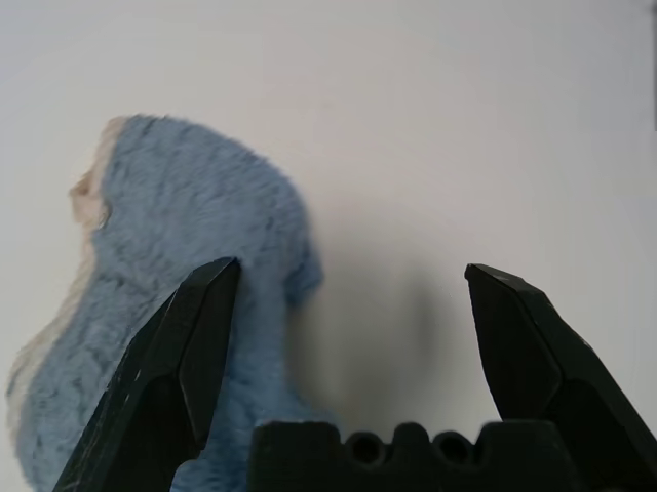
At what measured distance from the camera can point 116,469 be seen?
2.41 inches

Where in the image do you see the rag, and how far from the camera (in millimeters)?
(175, 246), 137 millimeters

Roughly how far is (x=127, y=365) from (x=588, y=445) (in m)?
0.090

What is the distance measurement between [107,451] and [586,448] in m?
0.085

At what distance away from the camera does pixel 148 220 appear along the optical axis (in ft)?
0.466

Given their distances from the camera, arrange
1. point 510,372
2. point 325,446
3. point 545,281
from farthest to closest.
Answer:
point 545,281 → point 510,372 → point 325,446

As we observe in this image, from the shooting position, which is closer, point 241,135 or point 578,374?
point 578,374

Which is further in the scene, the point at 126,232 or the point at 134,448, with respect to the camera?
the point at 126,232

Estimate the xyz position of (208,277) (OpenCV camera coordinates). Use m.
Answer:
(-0.030, 0.008, 0.106)

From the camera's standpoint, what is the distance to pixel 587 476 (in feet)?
0.248

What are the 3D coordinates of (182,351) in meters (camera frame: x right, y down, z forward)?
(-0.028, 0.021, 0.080)

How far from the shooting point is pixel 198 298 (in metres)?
0.095

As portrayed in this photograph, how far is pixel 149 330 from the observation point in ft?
0.288

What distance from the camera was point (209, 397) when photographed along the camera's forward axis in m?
0.095

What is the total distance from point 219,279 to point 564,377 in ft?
0.268

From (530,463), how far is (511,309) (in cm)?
4.5

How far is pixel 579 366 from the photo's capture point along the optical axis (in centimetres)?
7.8

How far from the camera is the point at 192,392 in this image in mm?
83
